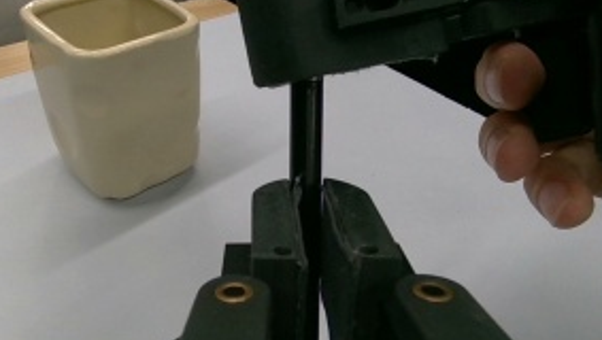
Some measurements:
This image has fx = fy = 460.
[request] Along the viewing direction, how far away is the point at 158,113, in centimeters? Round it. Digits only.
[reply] 26
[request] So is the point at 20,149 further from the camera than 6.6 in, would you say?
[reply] Yes.
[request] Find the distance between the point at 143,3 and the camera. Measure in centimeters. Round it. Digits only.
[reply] 29
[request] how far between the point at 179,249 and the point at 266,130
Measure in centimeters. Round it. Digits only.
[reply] 14
